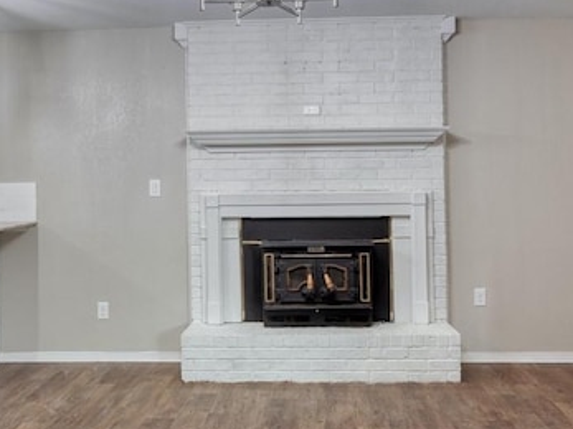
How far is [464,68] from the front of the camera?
13.6 feet

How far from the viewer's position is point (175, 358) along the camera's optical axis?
13.9 ft

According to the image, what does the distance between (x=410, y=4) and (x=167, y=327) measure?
2612 millimetres

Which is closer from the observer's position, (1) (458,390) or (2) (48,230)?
(1) (458,390)

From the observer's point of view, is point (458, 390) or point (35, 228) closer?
point (458, 390)

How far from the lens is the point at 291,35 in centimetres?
413

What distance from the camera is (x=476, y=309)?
4168mm

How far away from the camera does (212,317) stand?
409 cm

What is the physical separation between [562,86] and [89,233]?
3.31 meters

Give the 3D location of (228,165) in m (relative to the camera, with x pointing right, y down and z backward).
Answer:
(-0.39, -0.33, -4.17)

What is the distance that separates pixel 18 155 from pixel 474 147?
3090mm

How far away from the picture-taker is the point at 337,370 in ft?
12.3

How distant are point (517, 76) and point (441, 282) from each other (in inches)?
57.1

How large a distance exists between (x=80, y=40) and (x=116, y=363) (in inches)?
87.0

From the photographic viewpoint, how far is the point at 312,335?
379 centimetres

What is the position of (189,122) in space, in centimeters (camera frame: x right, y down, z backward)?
(-65, -61, -416)

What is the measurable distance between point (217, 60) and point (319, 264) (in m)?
1.51

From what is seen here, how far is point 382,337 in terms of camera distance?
3765 mm

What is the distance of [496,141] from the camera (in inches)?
163

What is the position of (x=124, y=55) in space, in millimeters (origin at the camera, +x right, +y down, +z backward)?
(-1094, -1076, -4223)
